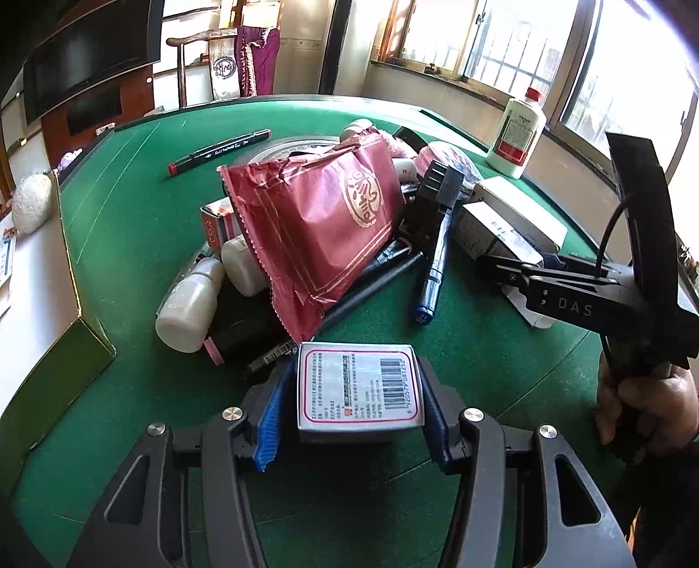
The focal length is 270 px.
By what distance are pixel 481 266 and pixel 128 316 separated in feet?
0.811

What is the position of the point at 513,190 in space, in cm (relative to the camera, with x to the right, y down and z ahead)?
(17.0, -11.0, 22.5)

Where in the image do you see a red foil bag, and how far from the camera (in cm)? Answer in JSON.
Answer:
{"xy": [323, 227], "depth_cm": 11.4}

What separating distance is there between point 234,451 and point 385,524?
78 millimetres

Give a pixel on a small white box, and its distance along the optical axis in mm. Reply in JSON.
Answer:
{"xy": [360, 386], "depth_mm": 88}

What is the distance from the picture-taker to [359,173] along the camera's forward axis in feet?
0.456

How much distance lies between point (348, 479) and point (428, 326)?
0.098 metres

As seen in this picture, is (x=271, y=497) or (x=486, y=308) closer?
(x=271, y=497)

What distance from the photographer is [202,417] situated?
10.2 centimetres

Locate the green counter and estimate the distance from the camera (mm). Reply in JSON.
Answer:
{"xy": [130, 227], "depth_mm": 165}

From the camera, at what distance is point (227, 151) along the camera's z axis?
0.848 ft

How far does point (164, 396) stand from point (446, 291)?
0.601 feet

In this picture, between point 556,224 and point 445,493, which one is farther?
point 556,224

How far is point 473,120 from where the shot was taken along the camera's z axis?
106.9 centimetres

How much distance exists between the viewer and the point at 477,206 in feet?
0.651

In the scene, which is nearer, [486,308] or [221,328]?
[221,328]

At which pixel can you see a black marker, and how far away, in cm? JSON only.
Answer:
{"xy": [218, 150], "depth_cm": 24.7}

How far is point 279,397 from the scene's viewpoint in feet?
0.286

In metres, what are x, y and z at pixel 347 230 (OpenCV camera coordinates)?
(-0.001, -0.032, 0.129)

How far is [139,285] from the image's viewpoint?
135 millimetres

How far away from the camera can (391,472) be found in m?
0.102
